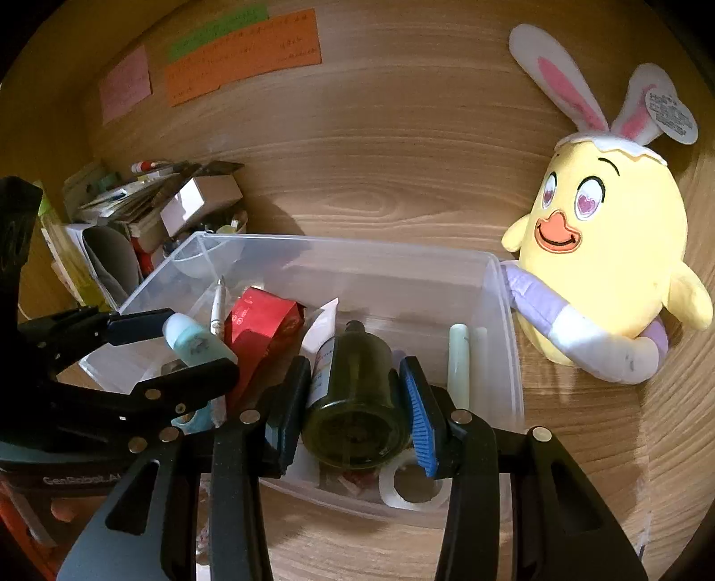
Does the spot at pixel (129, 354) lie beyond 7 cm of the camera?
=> yes
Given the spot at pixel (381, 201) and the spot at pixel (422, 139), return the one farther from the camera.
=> spot at pixel (381, 201)
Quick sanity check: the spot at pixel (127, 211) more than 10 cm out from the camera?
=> yes
